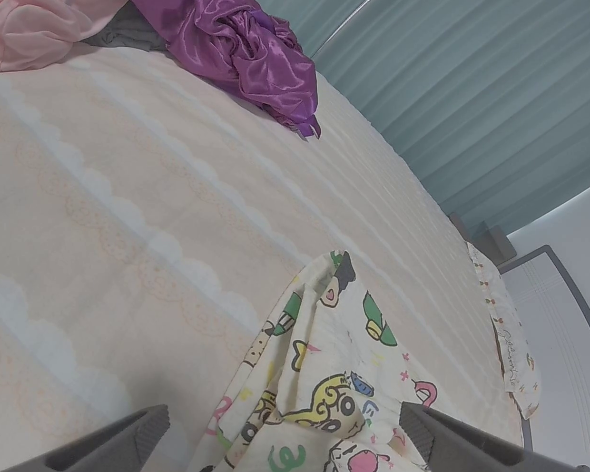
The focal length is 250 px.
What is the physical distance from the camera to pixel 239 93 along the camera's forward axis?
30.0cm

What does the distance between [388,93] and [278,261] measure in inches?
57.15

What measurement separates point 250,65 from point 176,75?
8.5 cm

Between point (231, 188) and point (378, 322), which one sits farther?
point (231, 188)

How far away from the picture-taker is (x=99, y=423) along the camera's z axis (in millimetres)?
59

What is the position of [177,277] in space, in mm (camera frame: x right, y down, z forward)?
(-63, 20, 122)

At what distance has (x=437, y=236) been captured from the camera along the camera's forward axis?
0.693 metres

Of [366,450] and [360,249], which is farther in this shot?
[360,249]

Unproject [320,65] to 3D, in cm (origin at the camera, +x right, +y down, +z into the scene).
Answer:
(15.0, -96.3, 128.8)

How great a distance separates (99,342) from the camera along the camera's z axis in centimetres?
7.8

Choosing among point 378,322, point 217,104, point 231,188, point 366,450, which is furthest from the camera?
point 217,104

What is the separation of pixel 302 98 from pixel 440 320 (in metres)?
0.387

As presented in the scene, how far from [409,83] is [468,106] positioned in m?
0.346

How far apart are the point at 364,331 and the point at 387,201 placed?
1.210 ft

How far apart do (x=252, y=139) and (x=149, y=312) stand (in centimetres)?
21.6

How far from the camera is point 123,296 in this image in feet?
0.318

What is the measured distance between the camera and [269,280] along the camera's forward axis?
16.2cm

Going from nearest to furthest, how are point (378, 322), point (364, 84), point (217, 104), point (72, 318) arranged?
point (72, 318) < point (378, 322) < point (217, 104) < point (364, 84)

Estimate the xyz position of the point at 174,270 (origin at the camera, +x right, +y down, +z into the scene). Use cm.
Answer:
(-6.4, 1.7, 12.3)

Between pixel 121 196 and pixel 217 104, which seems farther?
pixel 217 104

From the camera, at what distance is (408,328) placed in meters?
0.253

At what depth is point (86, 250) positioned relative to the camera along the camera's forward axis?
3.80 inches

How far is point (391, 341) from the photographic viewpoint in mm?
167
